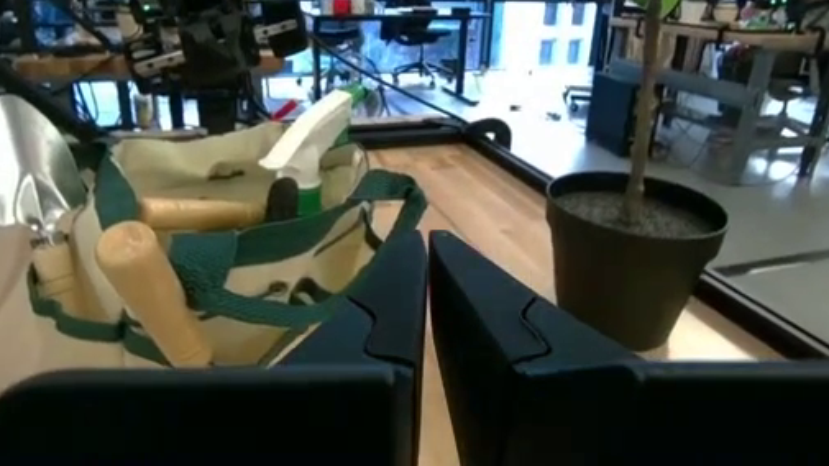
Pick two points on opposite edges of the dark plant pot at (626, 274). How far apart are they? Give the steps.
Physical size ≈ 10.5 cm
Opposite edges: (548, 203), (693, 287)
Size in the image = √((693 − 548)² + (287 − 203)²) = 168 px
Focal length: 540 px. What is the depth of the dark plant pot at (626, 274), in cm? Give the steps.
Depth = focal length × physical size ÷ size in the image = 540 × 10.5 ÷ 168 = 33.8 cm
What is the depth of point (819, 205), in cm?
278.3
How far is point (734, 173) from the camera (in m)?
3.071
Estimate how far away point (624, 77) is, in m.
3.399
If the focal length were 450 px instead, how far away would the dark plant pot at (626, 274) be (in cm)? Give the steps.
Depth = focal length × physical size ÷ size in the image = 450 × 10.5 ÷ 168 = 28.1 cm
